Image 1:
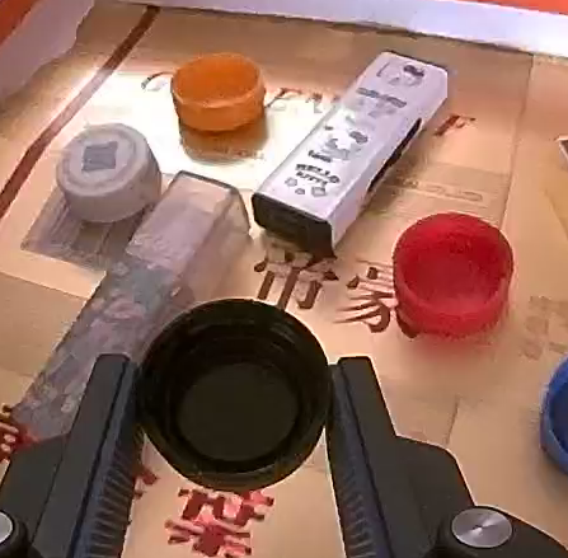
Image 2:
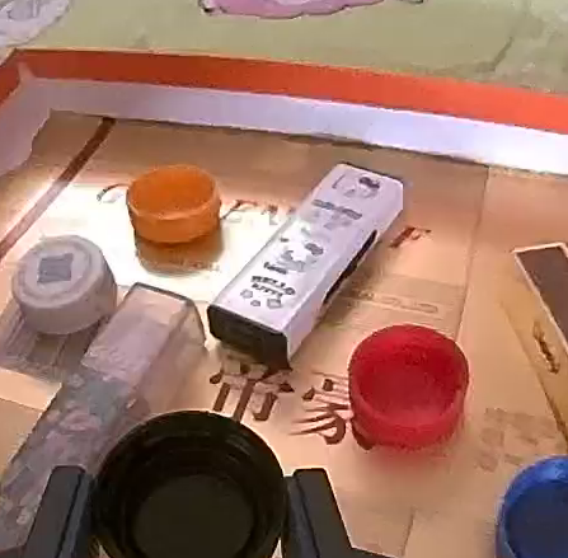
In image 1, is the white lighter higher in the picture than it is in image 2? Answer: Yes
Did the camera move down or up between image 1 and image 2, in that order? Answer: Up
